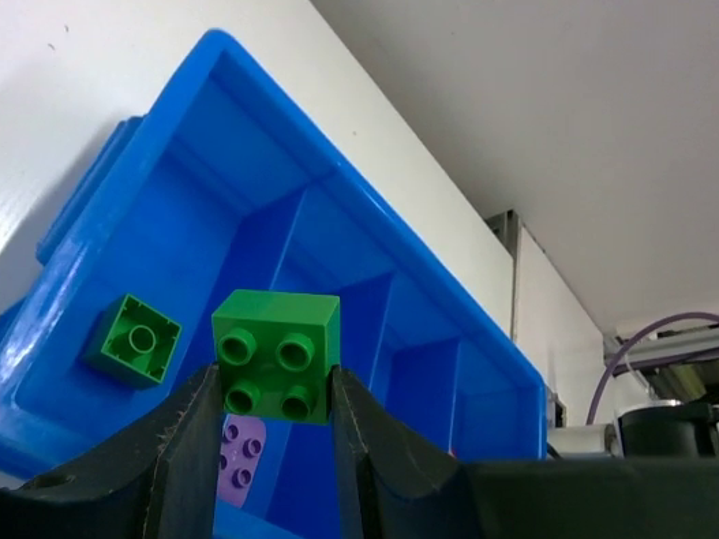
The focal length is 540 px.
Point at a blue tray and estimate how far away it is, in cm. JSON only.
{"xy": [216, 194], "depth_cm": 31.5}
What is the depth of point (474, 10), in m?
0.484
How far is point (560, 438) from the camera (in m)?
0.519
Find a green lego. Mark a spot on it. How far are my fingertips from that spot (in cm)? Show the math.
Where the fingertips would meet: pixel (276, 378), depth ≈ 14.9 cm
Green lego: pixel (276, 339), depth ≈ 13.8 cm
Forward = object depth - fingertip depth = 13.8 - 14.9 = -1.1 cm
Right of the fingertips ≈ 0.0 cm
Down from the fingertips ≈ -1.1 cm
Straight-line distance = √(forward² + right² + down²) = √((-1.1)² + 0.0² + (-1.1)²) = 1.6 cm
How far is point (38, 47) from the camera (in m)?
0.265
